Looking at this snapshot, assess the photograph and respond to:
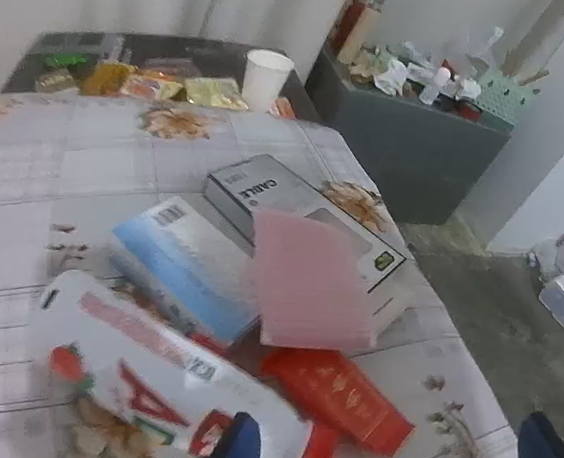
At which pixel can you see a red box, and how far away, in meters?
(342, 396), 0.271 meters

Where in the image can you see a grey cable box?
(272, 194)

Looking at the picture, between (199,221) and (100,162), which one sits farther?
(100,162)

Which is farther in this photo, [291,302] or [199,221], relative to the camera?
[199,221]

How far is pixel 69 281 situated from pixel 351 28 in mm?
945

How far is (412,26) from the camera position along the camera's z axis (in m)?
1.099

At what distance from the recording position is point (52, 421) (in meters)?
0.224

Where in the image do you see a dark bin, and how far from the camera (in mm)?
(418, 156), 1077 mm

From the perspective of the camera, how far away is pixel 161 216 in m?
0.328

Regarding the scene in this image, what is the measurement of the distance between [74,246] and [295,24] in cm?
76.5

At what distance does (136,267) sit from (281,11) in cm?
79.6

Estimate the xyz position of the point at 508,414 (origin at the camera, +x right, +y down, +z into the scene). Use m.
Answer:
(0.531, 0.434, 0.862)

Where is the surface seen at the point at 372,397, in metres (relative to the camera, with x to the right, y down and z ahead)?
(0.061, 0.117, 0.281)

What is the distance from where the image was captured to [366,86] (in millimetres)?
931

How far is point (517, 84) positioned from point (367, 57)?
41.8 cm

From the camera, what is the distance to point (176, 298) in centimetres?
28.1

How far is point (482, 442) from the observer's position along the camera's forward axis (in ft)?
0.929

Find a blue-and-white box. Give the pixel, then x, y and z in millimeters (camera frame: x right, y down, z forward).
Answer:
(188,269), at (-66, 26, 299)

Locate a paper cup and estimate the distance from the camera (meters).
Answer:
[264,75], 0.612 meters

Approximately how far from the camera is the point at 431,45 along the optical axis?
1.151 meters

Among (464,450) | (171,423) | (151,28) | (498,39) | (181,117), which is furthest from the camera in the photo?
(498,39)

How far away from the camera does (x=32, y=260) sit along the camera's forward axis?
0.303 m

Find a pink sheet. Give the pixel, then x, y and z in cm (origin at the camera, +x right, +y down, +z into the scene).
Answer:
(310, 285), at (1.9, 3.8, 29.2)
